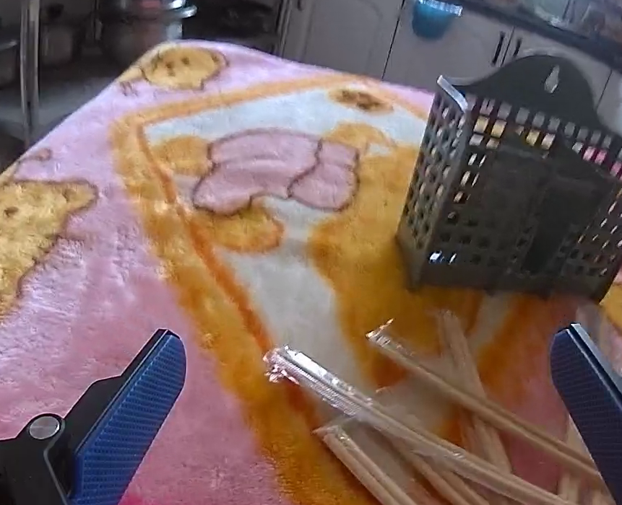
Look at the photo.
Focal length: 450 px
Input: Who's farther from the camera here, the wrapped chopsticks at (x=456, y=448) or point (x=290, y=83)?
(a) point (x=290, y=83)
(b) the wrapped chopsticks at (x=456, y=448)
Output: a
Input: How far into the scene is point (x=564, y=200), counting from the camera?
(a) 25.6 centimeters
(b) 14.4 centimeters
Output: a
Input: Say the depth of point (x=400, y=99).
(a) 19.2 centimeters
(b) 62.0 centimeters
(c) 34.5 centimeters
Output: b
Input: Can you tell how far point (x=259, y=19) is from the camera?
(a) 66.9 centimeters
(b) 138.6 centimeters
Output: b
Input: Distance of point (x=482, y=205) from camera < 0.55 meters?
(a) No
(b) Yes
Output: b
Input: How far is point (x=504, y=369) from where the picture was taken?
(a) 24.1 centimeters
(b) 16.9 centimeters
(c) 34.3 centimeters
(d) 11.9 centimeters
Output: a
